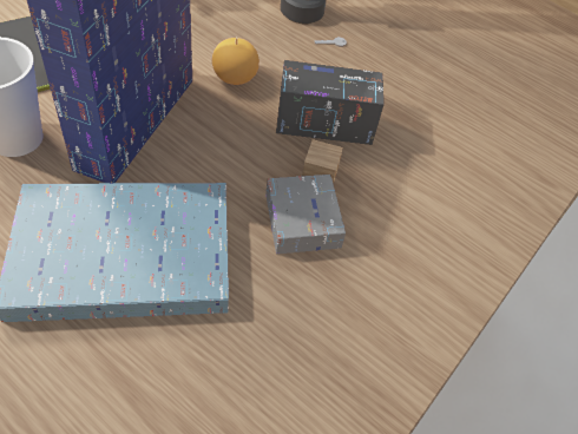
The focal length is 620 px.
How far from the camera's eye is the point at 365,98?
2.419 ft

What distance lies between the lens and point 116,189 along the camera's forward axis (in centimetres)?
68.1

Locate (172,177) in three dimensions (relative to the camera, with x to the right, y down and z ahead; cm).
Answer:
(-13.5, -4.7, 73.3)

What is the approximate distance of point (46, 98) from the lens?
78.8cm

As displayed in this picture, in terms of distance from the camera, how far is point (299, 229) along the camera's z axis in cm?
66.9

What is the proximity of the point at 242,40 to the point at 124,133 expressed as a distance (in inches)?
8.44

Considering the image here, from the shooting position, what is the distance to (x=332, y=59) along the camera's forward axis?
0.887m

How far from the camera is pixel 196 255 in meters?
0.641

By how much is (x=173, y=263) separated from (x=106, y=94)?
7.14 inches

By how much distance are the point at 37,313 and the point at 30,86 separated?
0.785 feet

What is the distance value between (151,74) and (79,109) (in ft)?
0.349

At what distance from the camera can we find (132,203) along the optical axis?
2.204 ft

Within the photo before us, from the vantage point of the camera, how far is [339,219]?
68.1 cm

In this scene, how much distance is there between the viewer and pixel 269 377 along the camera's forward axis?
603mm

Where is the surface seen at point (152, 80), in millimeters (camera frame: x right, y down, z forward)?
(-156, -156, 713)

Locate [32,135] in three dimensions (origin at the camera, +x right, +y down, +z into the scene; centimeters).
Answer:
(-29.1, -9.4, 71.7)
